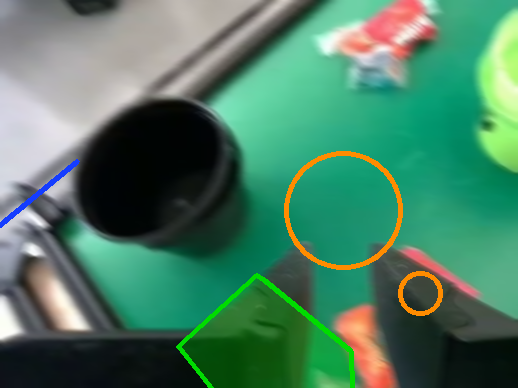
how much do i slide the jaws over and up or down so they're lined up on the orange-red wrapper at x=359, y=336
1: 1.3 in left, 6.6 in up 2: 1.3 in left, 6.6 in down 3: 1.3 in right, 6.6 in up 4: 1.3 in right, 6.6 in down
4

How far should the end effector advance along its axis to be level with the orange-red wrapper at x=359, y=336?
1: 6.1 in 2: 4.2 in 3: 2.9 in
1

